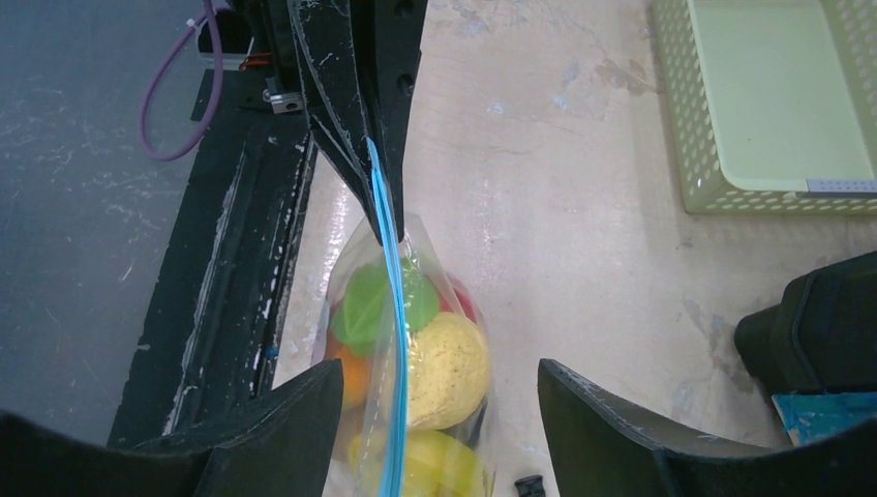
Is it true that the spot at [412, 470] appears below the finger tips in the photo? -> Yes.
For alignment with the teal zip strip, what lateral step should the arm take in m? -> Left 0.019 m.
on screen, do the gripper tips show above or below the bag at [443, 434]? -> Above.
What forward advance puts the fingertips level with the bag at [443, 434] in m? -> 0.048 m.
